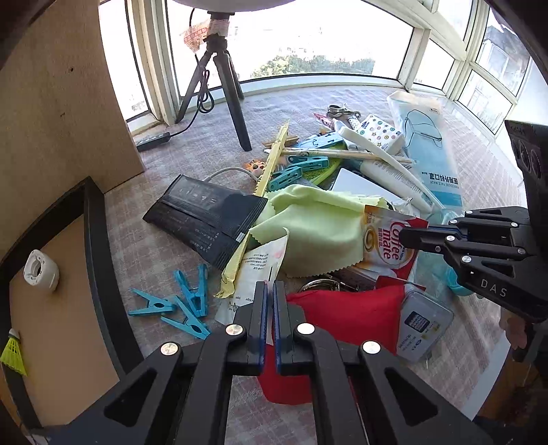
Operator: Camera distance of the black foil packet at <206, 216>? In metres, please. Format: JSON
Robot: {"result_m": 0.202}
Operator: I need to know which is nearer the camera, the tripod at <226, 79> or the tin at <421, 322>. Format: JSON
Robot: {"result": "tin"}
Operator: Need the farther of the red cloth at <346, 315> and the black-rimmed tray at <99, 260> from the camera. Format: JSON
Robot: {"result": "black-rimmed tray"}
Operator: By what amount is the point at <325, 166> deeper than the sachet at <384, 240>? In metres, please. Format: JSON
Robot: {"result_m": 0.092}
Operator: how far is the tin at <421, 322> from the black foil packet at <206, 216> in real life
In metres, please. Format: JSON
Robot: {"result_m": 0.234}
